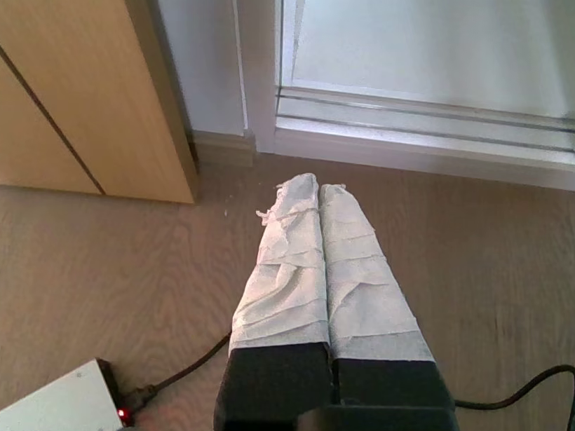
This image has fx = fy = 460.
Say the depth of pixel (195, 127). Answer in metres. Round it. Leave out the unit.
0.76
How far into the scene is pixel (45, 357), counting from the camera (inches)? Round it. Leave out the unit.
27
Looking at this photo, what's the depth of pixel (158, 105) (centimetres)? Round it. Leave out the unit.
52
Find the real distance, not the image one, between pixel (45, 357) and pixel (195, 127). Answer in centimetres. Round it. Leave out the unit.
43
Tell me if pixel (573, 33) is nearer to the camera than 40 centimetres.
no
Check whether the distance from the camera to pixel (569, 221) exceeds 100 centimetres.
no
